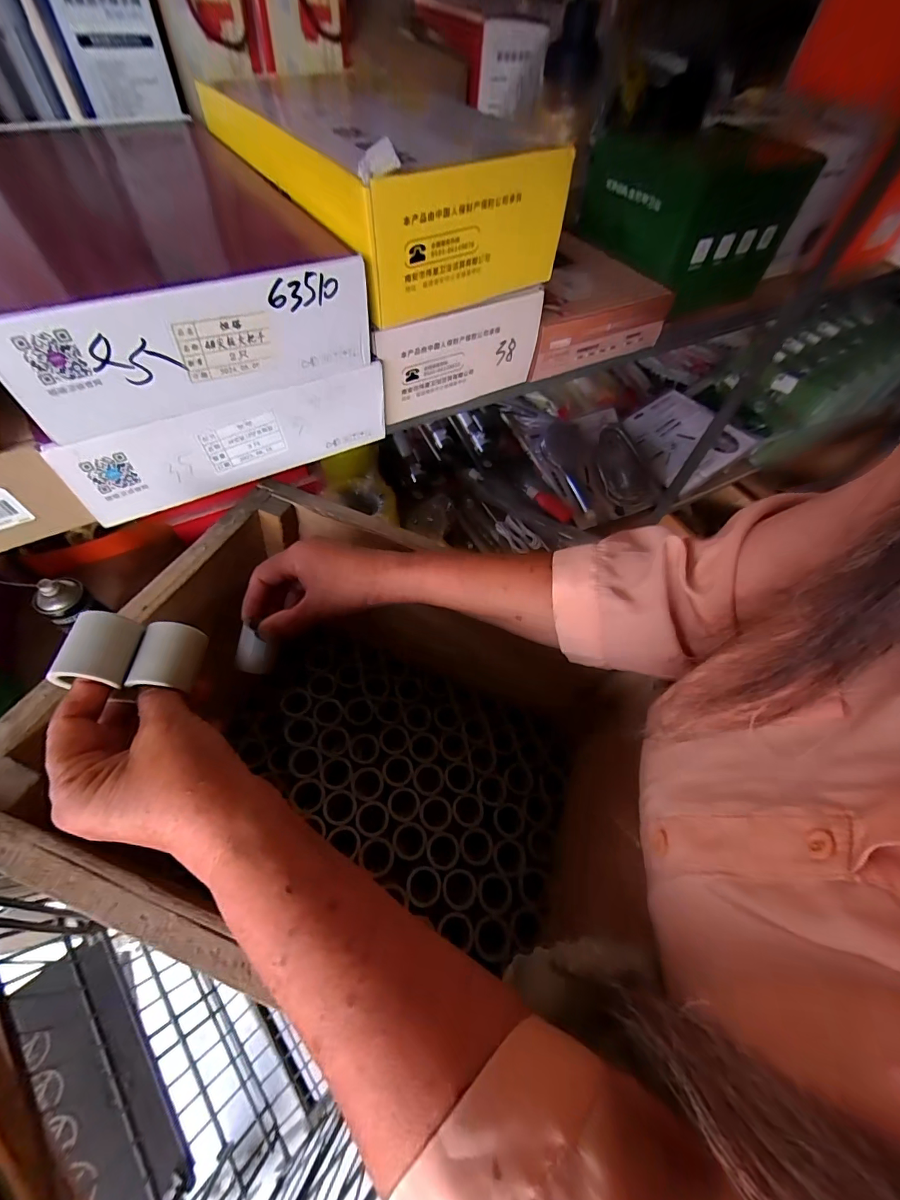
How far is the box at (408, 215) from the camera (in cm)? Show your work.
Edge pixels: (202, 117), (567, 198)
Actual span ≈ 33.0 cm
Apparent span = √((567 − 202)² + (198 − 117)²) = 374 px
Focal length ≈ 440 px
Distance from the camera = focal length × actual span / apparent span = 440 × 33.0 / 374 = 38.8 cm
